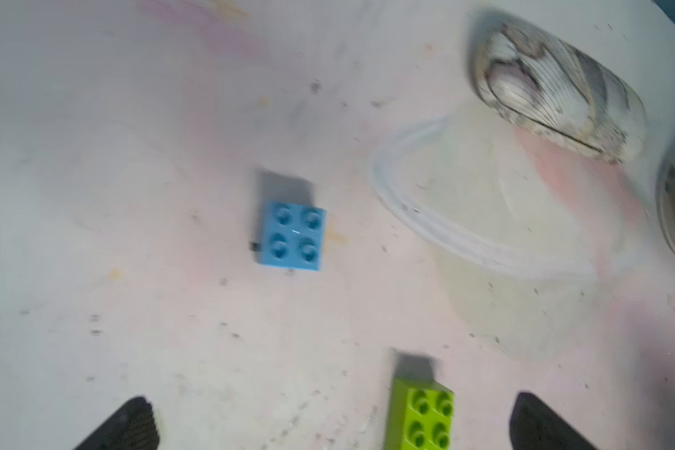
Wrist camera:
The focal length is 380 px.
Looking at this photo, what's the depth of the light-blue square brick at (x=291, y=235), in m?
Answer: About 0.202 m.
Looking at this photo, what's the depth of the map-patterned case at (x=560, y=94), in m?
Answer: About 0.257 m.
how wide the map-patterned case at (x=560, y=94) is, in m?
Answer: Probably around 0.065 m.
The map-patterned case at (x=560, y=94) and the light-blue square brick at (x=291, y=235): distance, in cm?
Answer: 20.5 cm or so.
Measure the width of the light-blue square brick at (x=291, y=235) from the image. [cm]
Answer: Looks like 3.4 cm.
